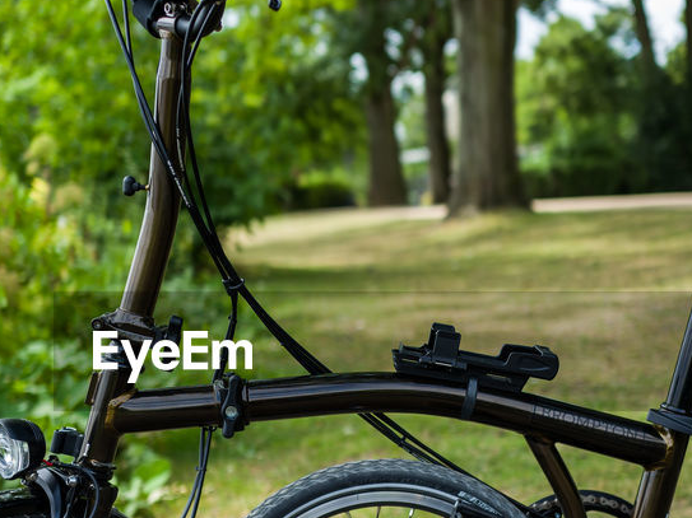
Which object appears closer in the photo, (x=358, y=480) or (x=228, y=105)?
(x=358, y=480)

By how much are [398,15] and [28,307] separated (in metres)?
21.6

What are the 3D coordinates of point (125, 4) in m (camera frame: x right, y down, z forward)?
(-0.43, -0.49, 2.21)

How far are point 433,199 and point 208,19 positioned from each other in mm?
27286

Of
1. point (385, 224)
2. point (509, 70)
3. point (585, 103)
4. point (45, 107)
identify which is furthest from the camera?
point (585, 103)

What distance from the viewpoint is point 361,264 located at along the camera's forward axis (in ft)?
49.1

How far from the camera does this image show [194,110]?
32.5ft

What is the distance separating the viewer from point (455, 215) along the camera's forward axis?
55.3ft

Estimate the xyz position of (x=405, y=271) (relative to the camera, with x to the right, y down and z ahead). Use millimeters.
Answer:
(709, 162, 13450)

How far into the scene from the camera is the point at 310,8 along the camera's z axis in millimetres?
11912

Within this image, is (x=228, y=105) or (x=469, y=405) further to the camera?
(x=228, y=105)

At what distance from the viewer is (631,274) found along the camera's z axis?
38.2 feet

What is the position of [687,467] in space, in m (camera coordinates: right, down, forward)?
(1.48, 0.91, 4.89)

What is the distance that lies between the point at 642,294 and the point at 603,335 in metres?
1.67

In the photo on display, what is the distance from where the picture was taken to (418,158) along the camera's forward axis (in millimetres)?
67137

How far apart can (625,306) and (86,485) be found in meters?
8.24

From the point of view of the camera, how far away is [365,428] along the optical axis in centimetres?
608

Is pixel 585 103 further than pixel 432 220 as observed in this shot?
Yes

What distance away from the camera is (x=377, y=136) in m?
29.6

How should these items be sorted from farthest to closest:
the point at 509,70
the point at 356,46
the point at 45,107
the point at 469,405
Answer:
the point at 356,46
the point at 509,70
the point at 45,107
the point at 469,405

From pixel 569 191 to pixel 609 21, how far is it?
5685mm

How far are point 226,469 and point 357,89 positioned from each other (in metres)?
22.2

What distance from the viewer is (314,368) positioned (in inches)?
88.1
